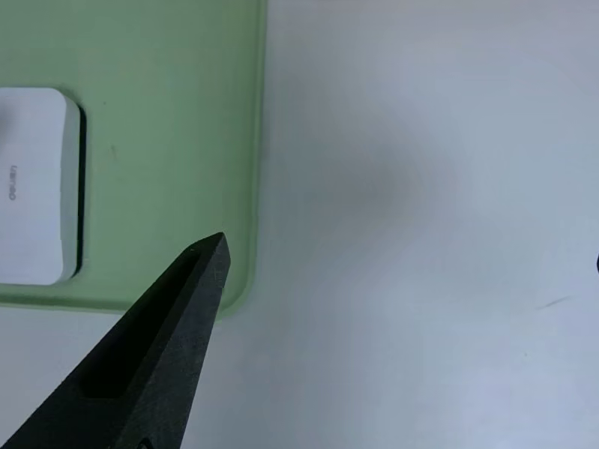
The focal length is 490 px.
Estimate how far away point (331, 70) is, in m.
0.326
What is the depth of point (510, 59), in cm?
31.7
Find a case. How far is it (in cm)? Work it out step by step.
Location: (25, 184)
Opposite edges: (24, 284), (33, 88)
Apparent size = √((33 − 24)² + (284 − 88)²) = 196 px
Actual size ≈ 12.9 cm
Depth = focal length × actual size / apparent size = 490 × 12.9 / 196 = 32.2 cm
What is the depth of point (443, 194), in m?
0.323
